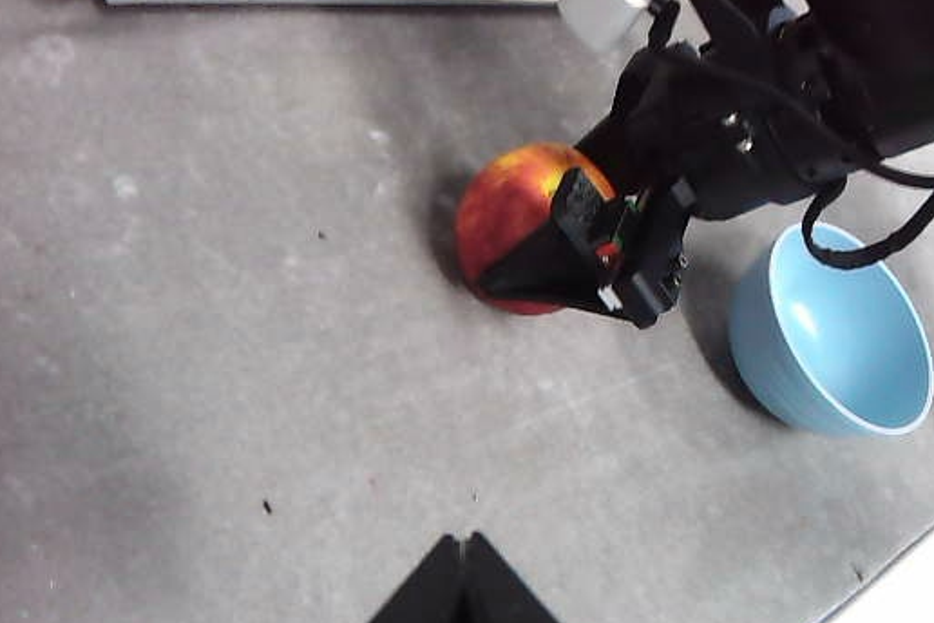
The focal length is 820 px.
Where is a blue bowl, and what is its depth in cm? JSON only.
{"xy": [831, 330], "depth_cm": 49.5}
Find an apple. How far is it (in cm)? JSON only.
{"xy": [514, 210], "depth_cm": 35.5}
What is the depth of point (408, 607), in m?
0.097
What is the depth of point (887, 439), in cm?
51.0
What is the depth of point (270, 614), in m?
0.291
